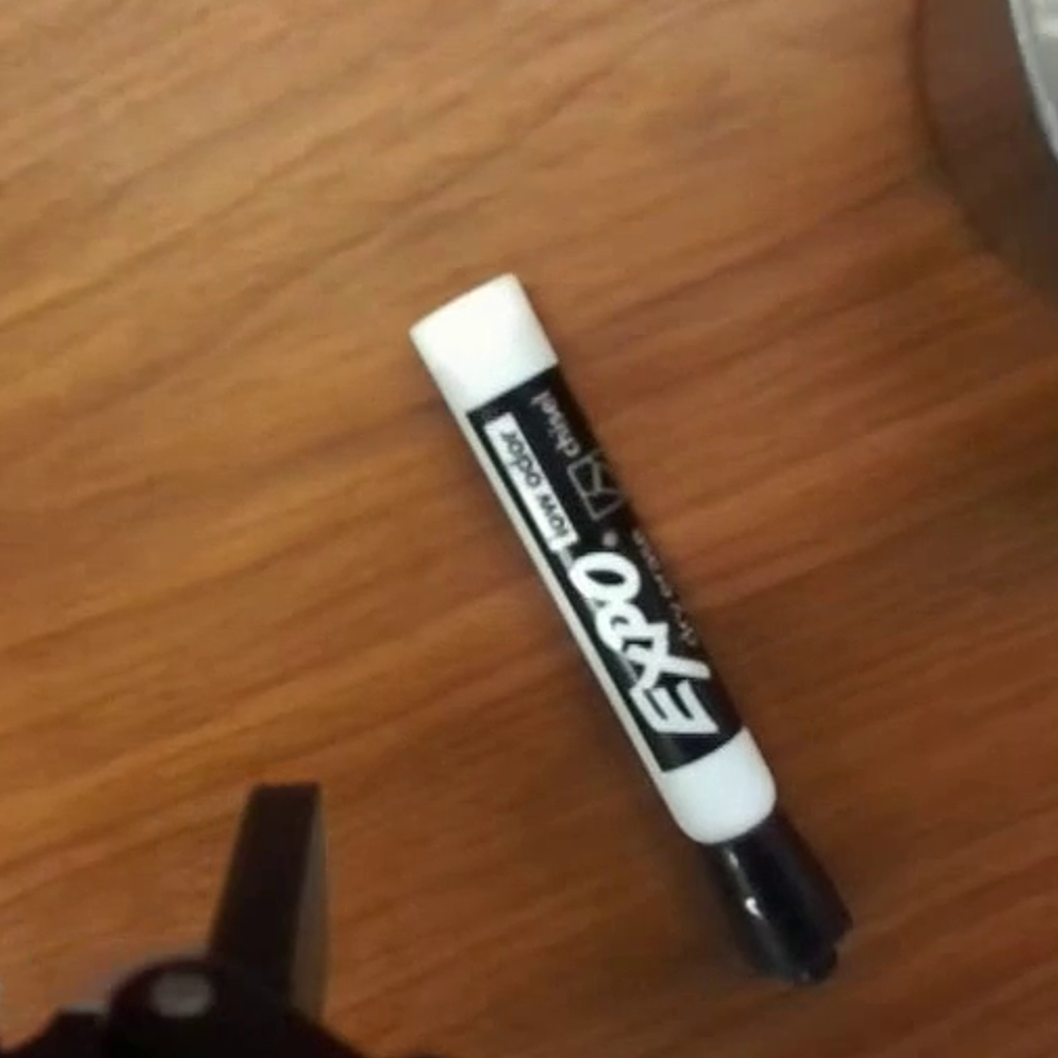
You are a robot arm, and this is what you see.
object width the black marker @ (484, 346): 16 millimeters
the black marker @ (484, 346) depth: 227 millimeters
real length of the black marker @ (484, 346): 120 millimeters
